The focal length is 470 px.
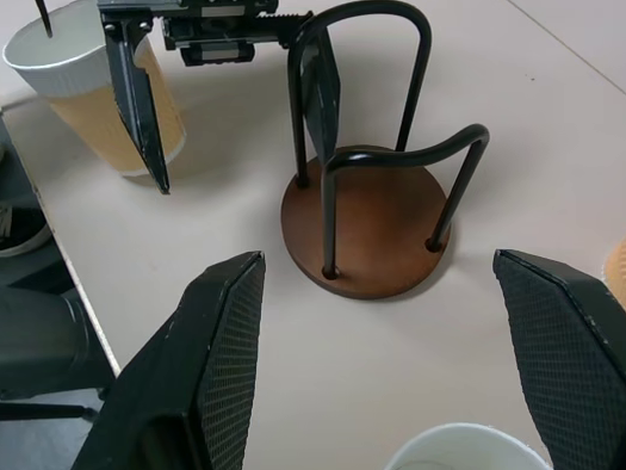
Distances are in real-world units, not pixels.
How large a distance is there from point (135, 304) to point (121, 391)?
0.739 ft

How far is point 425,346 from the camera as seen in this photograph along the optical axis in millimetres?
262

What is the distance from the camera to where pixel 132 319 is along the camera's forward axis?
0.270 m

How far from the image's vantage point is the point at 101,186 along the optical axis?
0.308 meters

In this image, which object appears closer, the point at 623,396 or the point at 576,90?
the point at 623,396

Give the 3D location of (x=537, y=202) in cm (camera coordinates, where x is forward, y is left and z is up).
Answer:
(30.1, -14.7, 2.1)

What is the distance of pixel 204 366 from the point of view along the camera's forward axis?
6.4 cm

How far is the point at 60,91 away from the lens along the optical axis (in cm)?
23.9

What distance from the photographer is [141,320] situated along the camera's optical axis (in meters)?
0.270

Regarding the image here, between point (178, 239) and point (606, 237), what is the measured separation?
0.880 feet

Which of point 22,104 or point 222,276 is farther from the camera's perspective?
point 22,104

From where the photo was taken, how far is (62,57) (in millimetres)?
260

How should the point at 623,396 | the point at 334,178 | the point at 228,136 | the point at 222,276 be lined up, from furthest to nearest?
the point at 228,136 → the point at 334,178 → the point at 222,276 → the point at 623,396

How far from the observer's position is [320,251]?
281mm

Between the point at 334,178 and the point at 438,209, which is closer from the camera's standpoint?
the point at 334,178

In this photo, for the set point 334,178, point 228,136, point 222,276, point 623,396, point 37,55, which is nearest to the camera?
point 623,396

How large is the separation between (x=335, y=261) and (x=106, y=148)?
0.150 meters

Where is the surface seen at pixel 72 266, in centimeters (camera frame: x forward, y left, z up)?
(28.5, 14.3, -1.9)

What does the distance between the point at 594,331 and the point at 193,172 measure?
27.8 centimetres

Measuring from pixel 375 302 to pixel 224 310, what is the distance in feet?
0.680

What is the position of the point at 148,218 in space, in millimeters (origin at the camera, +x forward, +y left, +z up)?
(297, 102, 10)

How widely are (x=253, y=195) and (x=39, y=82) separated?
0.130 m

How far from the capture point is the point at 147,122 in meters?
0.194
